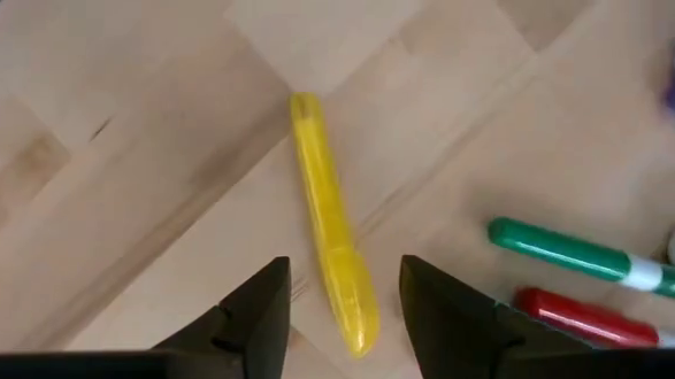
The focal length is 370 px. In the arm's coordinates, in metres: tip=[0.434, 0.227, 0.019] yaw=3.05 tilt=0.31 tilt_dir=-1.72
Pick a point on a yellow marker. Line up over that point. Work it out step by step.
Yellow marker: pixel (334, 240)
Spot straight below the gripper: (340, 262)
Offset right in the picture ≈ -0.002 m
Offset up in the picture ≈ 0.007 m
Picture right, in the arm's axes = (cos(yaw), sin(yaw)) = (cos(3.05), sin(3.05)) = (-0.996, 0.091)
Picture up, in the arm's axes = (-sin(yaw), cos(yaw)) = (-0.091, -0.996)
Move = offset right · picture right + offset up · picture up = -0.002 · (-0.996, 0.091) + 0.007 · (-0.091, -0.996) = (0.001, -0.007) m
Target = tip + move = (0.434, 0.227) + (0.001, -0.007) = (0.435, 0.220) m
Distance to move = √(0.001² + (-0.007)²) = 0.007 m
Lined up before the move (within 0.02 m)? 0.007 < 0.02, so yes
